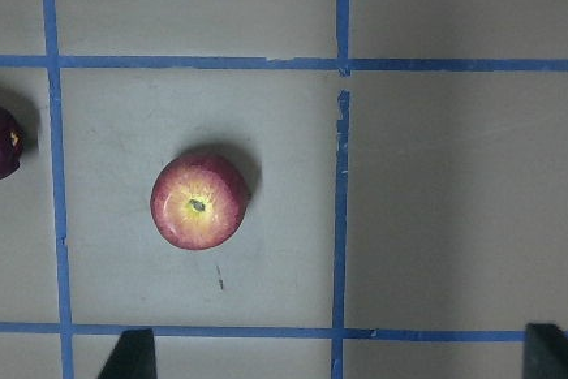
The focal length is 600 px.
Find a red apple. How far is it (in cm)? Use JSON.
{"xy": [199, 201], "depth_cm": 45.5}
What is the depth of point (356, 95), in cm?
49.8
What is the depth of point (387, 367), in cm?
53.8
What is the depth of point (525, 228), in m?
0.513
